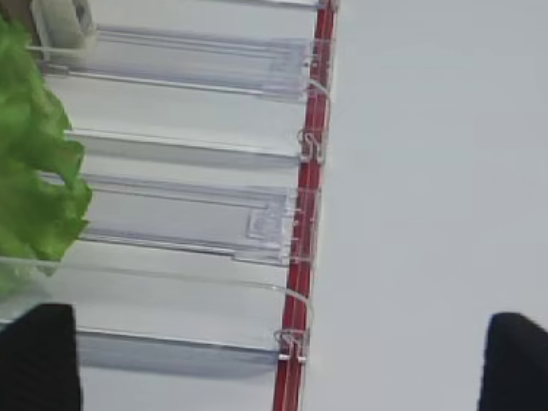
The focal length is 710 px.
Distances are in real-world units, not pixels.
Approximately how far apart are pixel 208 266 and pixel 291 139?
0.085 meters

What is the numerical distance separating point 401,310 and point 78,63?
225 mm

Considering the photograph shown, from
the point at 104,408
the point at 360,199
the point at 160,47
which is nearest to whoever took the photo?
the point at 104,408

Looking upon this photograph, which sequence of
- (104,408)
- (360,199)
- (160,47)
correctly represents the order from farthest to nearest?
(160,47) → (360,199) → (104,408)

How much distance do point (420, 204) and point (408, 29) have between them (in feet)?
0.411

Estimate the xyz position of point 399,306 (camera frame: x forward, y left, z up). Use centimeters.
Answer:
(32.2, -5.7, -4.6)

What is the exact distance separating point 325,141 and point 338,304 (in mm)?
92

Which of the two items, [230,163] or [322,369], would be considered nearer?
[322,369]

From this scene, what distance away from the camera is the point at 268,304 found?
0.322m

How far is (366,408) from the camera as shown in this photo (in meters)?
0.297

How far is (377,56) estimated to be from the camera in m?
0.410

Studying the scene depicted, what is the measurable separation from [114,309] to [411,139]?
0.174 metres

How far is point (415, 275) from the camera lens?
0.331 metres

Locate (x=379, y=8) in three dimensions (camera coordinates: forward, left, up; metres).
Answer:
(0.433, -0.064, 0.120)

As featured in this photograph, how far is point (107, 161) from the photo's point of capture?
36.5cm

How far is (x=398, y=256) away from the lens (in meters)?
0.336

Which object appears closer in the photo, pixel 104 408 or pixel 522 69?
pixel 104 408

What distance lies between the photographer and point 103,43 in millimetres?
413

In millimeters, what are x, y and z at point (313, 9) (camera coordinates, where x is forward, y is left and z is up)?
(430, -24, 118)

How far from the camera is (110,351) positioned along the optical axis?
0.311 metres

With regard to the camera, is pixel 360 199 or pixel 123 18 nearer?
pixel 360 199

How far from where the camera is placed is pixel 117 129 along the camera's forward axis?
0.377m
